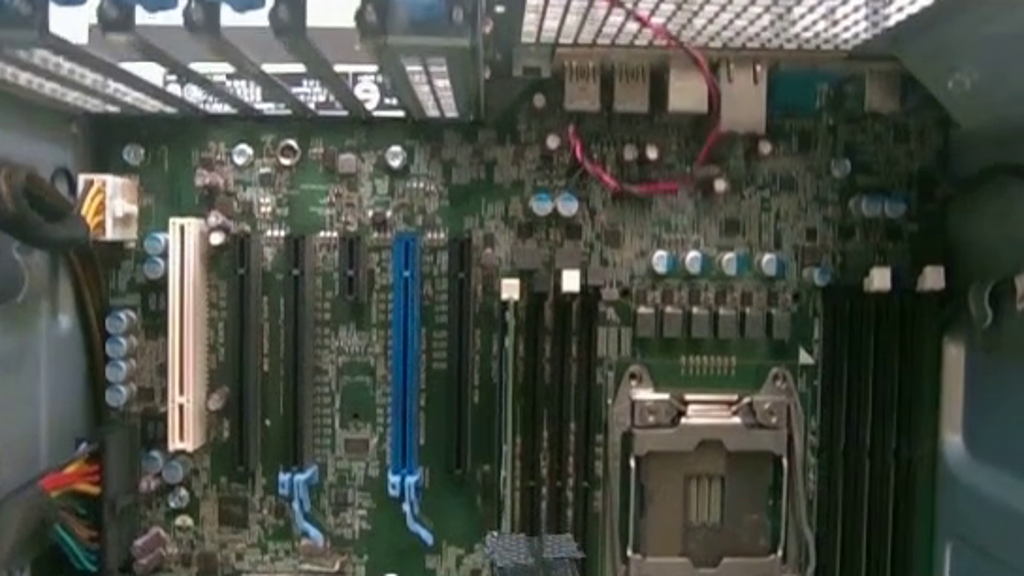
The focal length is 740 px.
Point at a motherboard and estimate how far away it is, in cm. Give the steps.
Pixel: (403, 343)
Edges: (110, 411), (821, 350)
Apparent size = sqrt((821 - 110)**2 + (411 - 350)**2) = 714 px
Real size ~ 28.0 cm
Depth = focal length * real size / apparent size = 740 * 28.0 / 714 = 29.0 cm
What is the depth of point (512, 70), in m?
0.261
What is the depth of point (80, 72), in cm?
21.6
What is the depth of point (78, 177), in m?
0.262
